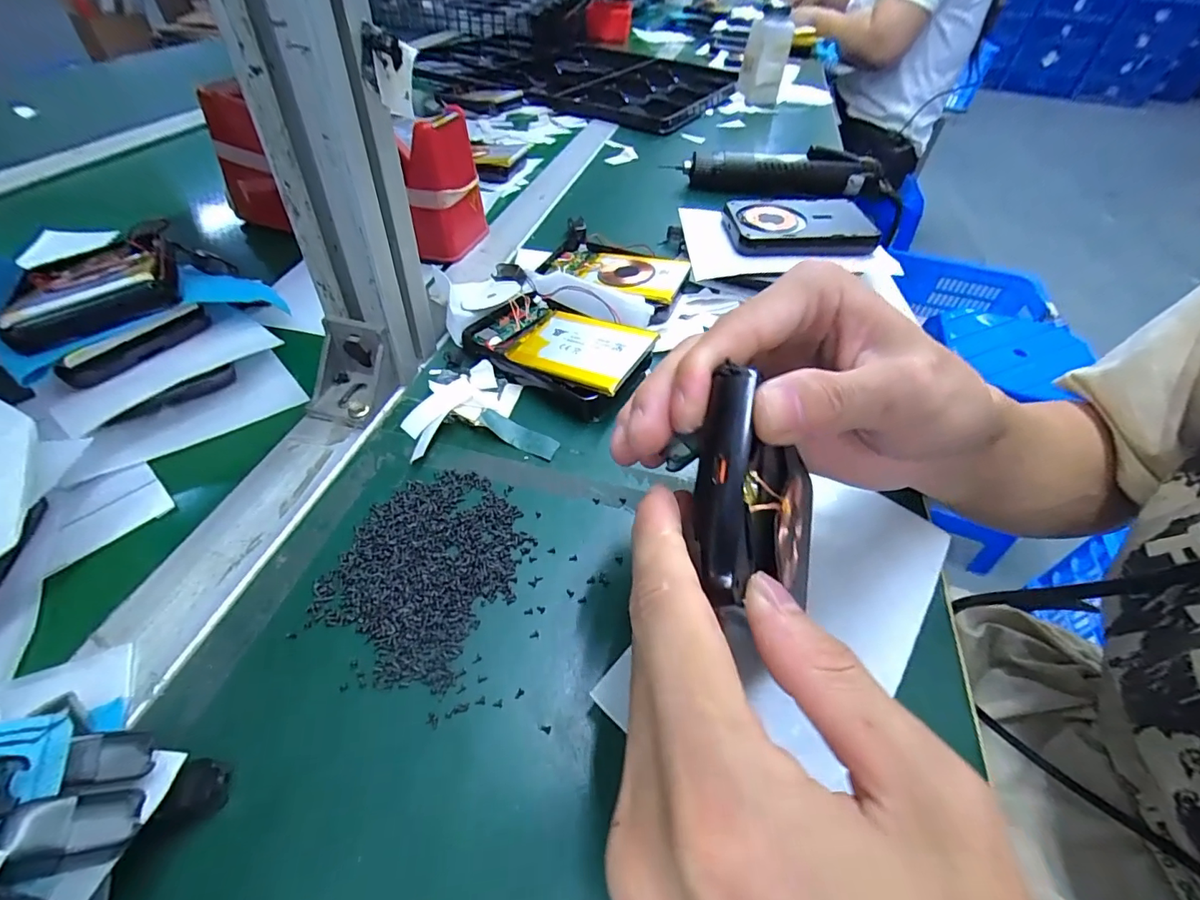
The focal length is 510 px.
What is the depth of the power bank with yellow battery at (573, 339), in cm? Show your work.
Edge pixels: (489, 314), (640, 365)
True size ≈ 10.0 cm
Size in pixels = √((640 - 489)² + (365 - 314)²) = 159 px
Distance = focal length × true size / size in pixels = 510 × 10.0 / 159 = 32.1 cm
